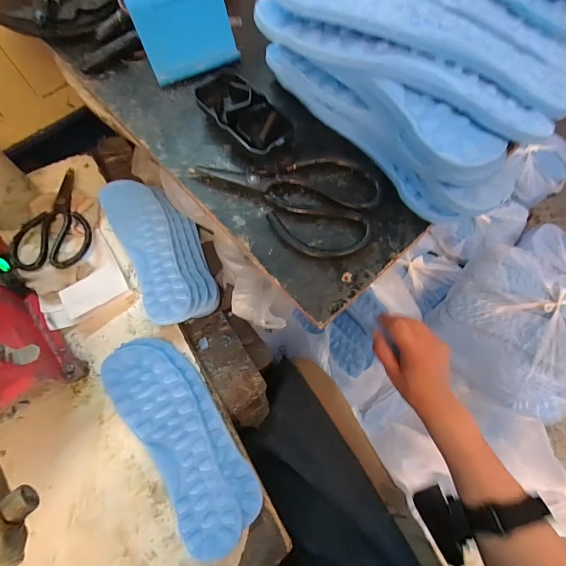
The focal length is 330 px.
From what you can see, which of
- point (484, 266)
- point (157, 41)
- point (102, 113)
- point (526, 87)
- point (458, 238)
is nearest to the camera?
point (526, 87)

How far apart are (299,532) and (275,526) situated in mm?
38

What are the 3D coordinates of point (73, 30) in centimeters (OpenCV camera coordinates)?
(-24.2, -29.1, 38.1)

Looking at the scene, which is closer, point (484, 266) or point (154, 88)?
point (154, 88)

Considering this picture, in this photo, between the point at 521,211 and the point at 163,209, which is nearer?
the point at 163,209

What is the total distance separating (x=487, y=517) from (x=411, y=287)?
62.3cm

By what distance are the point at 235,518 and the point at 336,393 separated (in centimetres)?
20.8

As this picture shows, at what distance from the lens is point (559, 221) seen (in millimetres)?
1206

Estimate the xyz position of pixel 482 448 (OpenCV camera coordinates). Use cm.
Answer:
(21.4, 17.7, 35.4)

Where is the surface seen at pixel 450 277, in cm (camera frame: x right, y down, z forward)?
(46.6, -1.6, 91.9)

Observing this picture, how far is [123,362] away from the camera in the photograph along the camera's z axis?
0.408 meters

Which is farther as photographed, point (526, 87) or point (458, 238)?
point (458, 238)

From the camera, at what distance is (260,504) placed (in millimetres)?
363

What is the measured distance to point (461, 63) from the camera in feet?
0.832

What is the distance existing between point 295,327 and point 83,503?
1.340 feet

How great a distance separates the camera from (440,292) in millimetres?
917

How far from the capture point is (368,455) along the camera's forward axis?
44.1 centimetres

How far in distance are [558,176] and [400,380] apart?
104.1 centimetres

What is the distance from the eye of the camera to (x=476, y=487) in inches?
13.27

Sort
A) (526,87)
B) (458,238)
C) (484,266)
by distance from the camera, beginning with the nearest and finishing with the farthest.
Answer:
(526,87)
(484,266)
(458,238)

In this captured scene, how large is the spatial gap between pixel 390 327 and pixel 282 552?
0.269 metres

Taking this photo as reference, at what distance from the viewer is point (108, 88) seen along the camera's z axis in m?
0.375

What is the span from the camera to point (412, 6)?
27.3 cm
